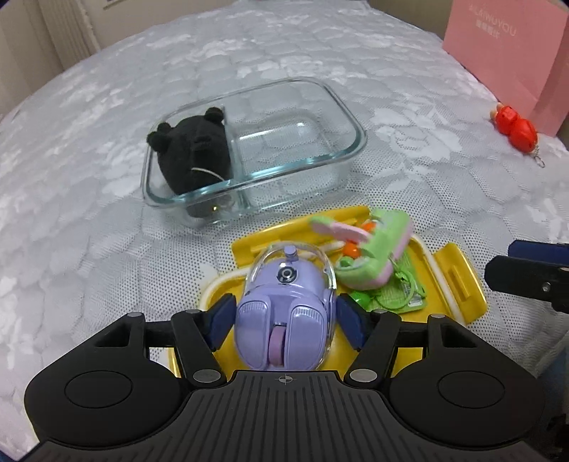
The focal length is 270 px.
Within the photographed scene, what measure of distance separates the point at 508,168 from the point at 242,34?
2.076ft

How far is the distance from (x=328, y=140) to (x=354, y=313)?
21.7 cm

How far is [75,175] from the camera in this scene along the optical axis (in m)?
0.294

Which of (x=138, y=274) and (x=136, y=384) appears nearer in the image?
(x=136, y=384)

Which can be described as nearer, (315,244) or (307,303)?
(307,303)

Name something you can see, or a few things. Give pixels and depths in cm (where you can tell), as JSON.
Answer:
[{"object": "divided glass dish", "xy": [352, 142]}, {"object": "green-and-pink gadget", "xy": [381, 249], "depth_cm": 16.1}, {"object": "purple computer mouse", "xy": [285, 313], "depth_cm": 13.6}, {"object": "yellow tray", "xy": [459, 284], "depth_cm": 17.1}, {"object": "pink paper bag", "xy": [505, 53]}, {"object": "red keychain toy", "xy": [516, 130]}]

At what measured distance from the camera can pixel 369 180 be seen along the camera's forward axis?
0.246 meters

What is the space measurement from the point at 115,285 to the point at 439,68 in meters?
0.639

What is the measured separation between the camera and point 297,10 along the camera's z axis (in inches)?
25.66

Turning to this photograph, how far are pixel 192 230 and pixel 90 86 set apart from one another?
0.658 metres

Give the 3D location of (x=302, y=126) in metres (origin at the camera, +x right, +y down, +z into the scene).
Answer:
(0.020, -0.127, 0.294)

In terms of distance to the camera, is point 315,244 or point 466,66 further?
point 466,66

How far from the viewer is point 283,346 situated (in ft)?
0.427

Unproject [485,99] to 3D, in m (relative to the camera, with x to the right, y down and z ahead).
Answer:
(0.372, -0.251, 0.339)

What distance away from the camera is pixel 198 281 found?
0.672ft

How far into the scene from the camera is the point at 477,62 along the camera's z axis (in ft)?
1.204

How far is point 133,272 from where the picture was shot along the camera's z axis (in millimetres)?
211

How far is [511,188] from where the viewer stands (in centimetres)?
23.4
